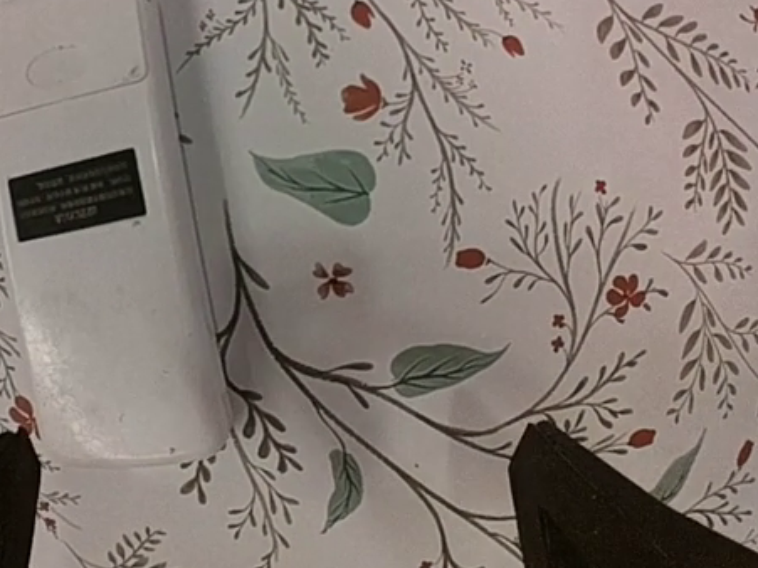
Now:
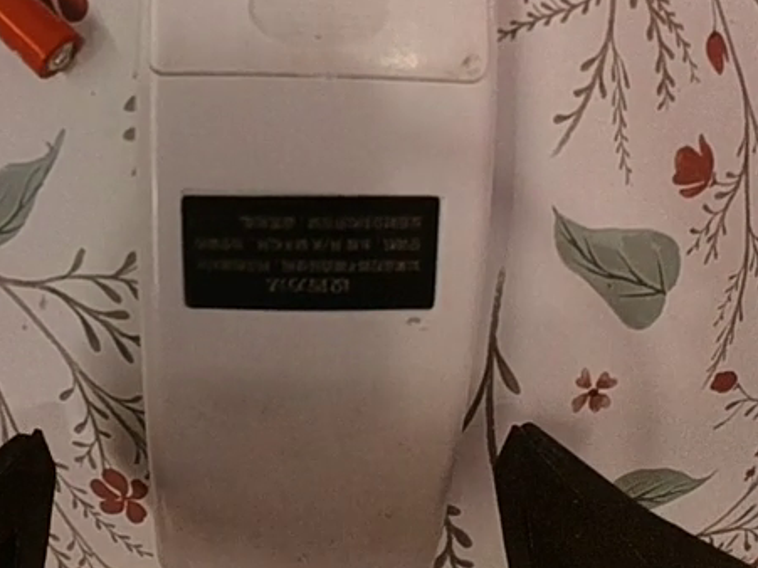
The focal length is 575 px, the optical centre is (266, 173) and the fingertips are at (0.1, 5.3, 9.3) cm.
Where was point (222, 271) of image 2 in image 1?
[33, 216]
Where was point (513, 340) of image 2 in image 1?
[250, 249]
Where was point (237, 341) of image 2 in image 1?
[47, 257]
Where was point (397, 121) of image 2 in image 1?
[104, 113]
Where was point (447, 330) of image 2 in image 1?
[157, 225]
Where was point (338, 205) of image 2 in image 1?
[82, 166]
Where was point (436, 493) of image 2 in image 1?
[190, 348]
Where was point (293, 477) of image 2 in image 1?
[97, 347]
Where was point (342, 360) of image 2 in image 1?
[103, 257]
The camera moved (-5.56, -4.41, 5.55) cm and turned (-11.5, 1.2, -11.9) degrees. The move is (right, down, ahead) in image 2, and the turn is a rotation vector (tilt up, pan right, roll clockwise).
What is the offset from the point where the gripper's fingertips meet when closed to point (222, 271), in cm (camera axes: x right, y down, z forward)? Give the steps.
In image 1: (33, 216)
Lens distortion: small
With the camera's turn undone = (33, 216) rotated by (11.5, -1.2, 11.9) degrees = (24, 49)
Parallax in y = 49 - 271 = -222 px
Pixels from centre = 49 - 173 = -124 px
Depth = (focal length × move down - pixels from centre × move ahead) / parallax = (575 × (-4.41) - (-124) × 5.55) / (-222) = (-2535.75 - (-688.2)) / (-222) = -1847.55 / (-222) = 8.3 cm
Right of the camera = (x - centre x) × depth / focal length = (222 - 266) × 8.3 / 575 = -0.6 cm
Down from the camera = (y - centre y) × depth / focal length = (271 - 173) × 8.3 / 575 = 1.4 cm
From the fingertips = (right, down, depth) - fingertips = (-0.6, 1.4, 8.3) - (0.1, 5.3, 9.3) = (-0.7, -3.9, -1.0) cm
Between the fingers? no
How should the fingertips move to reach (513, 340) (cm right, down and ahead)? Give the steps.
In image 1: (250, 249)
Lens distortion: too large to triangulate
Estimated depth ≈ 9.9 cm
Right of the camera ≈ 4.7 cm
Down from the camera ≈ 3.2 cm
From the fingertips = (right, down, depth) - fingertips = (4.7, 3.2, 9.9) - (0.1, 5.3, 9.3) = (4.6, -2.1, 0.6) cm
Between the fingers? maybe
